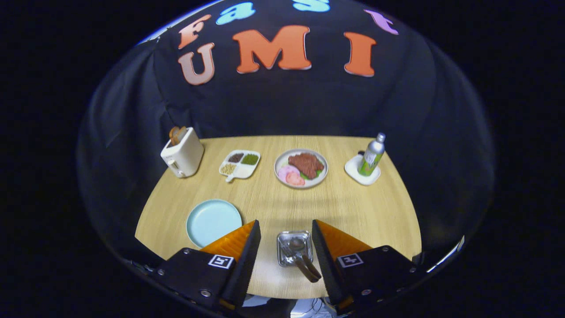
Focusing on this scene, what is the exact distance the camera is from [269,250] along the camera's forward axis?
13.03 inches

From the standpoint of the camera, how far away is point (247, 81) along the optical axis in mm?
585

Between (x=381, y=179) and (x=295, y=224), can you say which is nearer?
(x=295, y=224)

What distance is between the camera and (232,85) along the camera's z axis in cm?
60.9

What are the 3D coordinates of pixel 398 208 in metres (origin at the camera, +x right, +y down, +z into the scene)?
(0.398, 0.176, 0.375)

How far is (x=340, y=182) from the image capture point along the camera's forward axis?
1.639ft

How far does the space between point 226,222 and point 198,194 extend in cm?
20.2

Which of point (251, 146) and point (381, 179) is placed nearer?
point (381, 179)

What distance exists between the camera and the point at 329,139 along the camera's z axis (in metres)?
0.720

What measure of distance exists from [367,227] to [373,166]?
246mm

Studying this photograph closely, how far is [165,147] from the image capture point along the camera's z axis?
0.483 metres

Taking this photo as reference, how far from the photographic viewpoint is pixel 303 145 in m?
0.694

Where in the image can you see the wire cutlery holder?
(294, 248)

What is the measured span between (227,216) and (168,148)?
1.397ft

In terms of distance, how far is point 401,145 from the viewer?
0.688 metres

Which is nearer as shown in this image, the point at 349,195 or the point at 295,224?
the point at 295,224

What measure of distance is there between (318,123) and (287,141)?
0.703ft

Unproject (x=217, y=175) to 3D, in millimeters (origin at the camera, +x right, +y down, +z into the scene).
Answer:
(-294, 53, 573)
